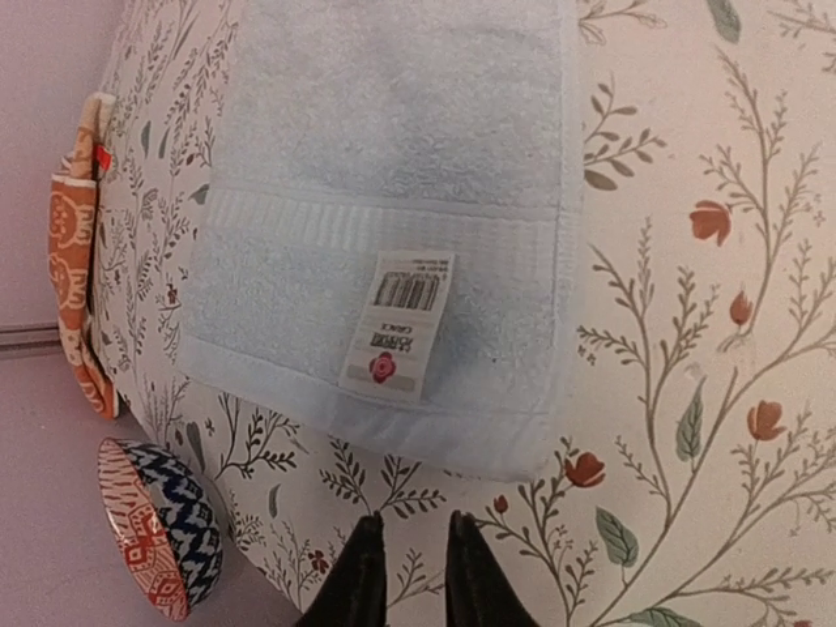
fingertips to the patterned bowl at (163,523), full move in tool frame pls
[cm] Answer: It's 12.2cm to the left, 8.3cm down and 5.1cm forward.
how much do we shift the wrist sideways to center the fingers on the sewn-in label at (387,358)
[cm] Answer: That's 1.0cm to the left.
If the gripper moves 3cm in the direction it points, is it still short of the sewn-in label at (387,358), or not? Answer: Yes
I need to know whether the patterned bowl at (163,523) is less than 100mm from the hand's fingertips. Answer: No
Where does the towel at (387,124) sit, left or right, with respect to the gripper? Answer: Left, I think.
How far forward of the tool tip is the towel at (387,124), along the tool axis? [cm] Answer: I'd say 10.7cm.
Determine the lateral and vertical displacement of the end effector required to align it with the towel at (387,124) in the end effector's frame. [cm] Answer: In the end effector's frame, pointing the fingers straight at the towel at (387,124) calls for a shift of 1.1cm to the left and 8.1cm up.
